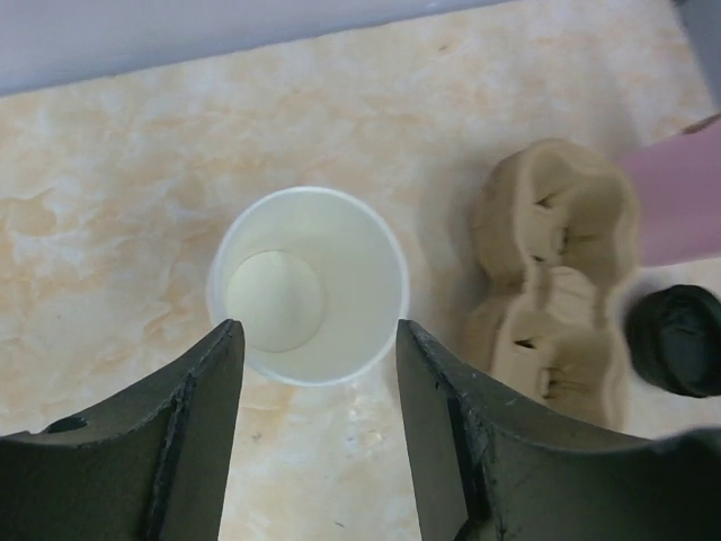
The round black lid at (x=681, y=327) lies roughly 40 centimetres from the fingertips.
